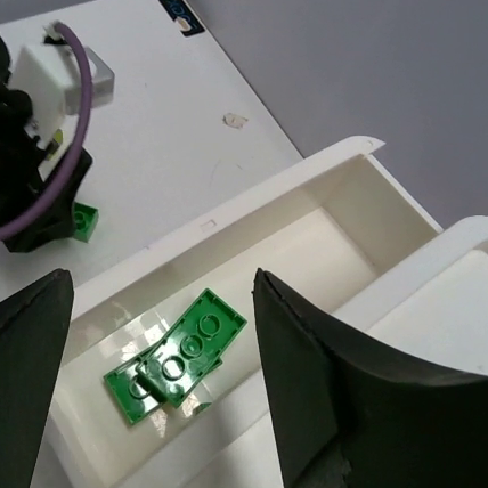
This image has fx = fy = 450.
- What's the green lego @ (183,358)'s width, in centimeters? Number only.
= 3
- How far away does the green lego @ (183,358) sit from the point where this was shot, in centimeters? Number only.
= 25
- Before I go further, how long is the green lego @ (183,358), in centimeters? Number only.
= 7
